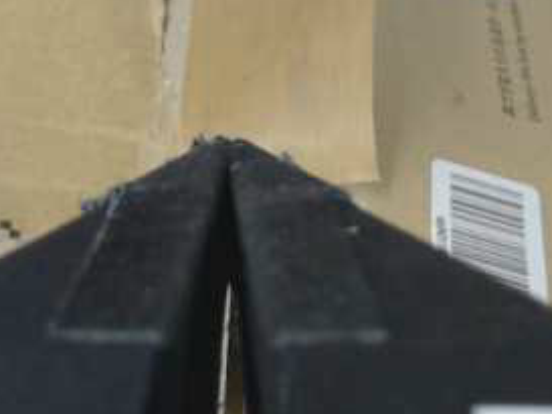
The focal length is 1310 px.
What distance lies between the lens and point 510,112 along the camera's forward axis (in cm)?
36.5

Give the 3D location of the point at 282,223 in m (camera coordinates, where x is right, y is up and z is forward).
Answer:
(0.001, -0.001, 0.113)

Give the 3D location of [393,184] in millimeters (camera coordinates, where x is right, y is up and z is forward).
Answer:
(29, 6, 331)

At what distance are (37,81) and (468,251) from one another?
0.376ft

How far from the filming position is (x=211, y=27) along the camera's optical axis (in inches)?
12.53

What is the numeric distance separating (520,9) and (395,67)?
60 millimetres

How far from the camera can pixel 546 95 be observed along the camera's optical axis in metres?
0.375

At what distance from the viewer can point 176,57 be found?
1.102 feet

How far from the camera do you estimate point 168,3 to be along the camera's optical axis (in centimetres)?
35.5

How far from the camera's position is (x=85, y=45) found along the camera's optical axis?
33.9cm

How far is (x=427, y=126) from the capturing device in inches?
13.81

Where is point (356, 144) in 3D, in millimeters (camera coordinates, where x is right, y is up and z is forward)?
(20, 16, 327)

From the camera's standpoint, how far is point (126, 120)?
324 millimetres

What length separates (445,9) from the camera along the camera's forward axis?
38.8 cm
